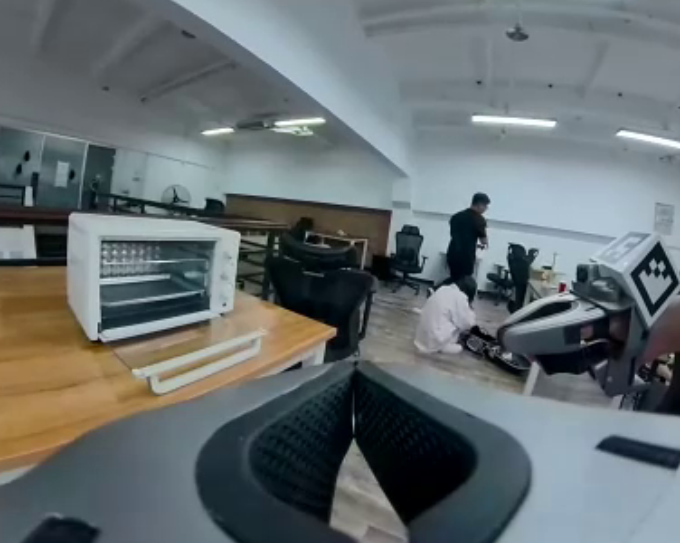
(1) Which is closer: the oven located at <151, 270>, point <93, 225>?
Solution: Point <93, 225>.
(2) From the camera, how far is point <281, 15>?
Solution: 156.0 cm.
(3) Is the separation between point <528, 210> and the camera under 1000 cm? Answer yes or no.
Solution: Yes.
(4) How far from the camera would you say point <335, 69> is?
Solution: 236.7 cm.
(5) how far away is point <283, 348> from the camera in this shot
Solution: 73.8 cm.
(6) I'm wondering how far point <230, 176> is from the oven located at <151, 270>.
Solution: 655.5 cm.
